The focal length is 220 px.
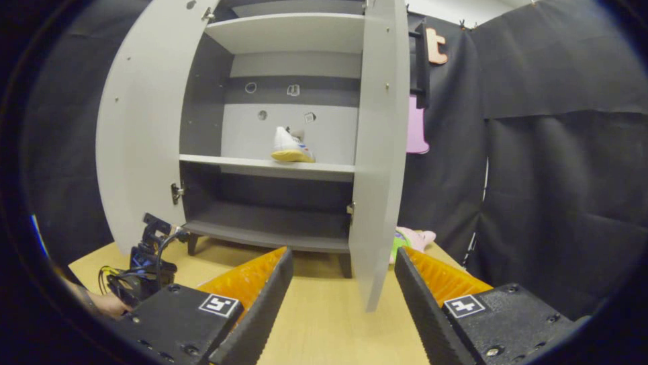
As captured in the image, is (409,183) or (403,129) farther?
(409,183)

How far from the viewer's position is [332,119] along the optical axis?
0.718m

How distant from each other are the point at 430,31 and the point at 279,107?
1030 millimetres

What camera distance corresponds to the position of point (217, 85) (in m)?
0.620

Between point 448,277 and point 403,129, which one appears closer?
point 448,277

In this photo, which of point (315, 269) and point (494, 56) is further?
point (494, 56)

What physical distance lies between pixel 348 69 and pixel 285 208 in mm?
597

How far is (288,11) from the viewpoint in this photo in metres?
0.538

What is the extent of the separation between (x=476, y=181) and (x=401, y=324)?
0.961m

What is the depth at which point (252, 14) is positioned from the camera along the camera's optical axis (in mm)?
543

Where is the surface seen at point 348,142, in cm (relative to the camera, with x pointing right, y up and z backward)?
(8.3, 15.9, -73.3)

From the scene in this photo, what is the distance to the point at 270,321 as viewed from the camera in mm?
88

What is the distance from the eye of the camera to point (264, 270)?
119 millimetres

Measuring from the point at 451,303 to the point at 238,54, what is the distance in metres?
0.943

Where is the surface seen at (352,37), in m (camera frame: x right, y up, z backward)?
(0.080, 0.510, -0.525)

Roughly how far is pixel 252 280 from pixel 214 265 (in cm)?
52.8

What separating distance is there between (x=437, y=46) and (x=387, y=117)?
1.116 meters

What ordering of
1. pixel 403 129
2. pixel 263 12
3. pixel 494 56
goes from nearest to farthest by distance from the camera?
pixel 403 129, pixel 263 12, pixel 494 56

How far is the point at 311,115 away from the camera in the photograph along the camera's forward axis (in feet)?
2.353

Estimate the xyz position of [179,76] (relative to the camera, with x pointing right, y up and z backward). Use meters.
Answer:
(-0.385, 0.295, -0.397)

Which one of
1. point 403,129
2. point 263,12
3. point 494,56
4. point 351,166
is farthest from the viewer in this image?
point 494,56

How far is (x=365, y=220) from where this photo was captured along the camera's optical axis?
327 mm

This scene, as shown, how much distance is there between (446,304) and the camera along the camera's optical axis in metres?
0.067
